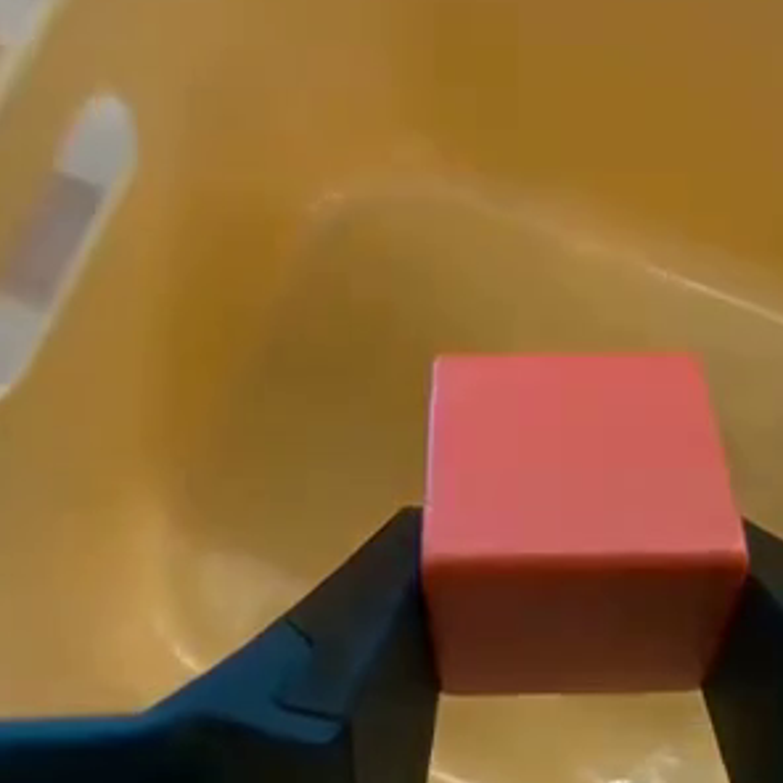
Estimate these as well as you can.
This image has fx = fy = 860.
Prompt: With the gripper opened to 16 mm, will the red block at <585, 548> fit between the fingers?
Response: No

